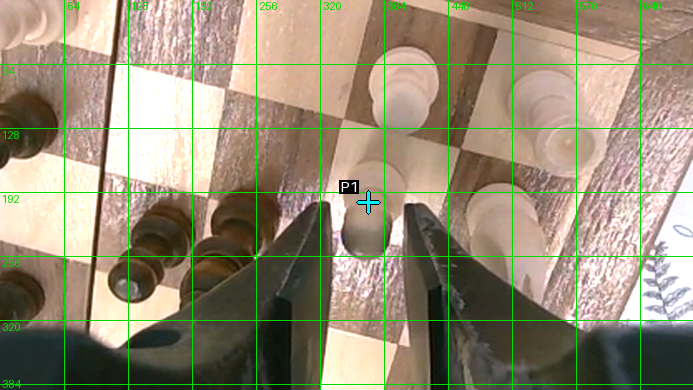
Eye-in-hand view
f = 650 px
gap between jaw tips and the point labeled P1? 0.7 cm.
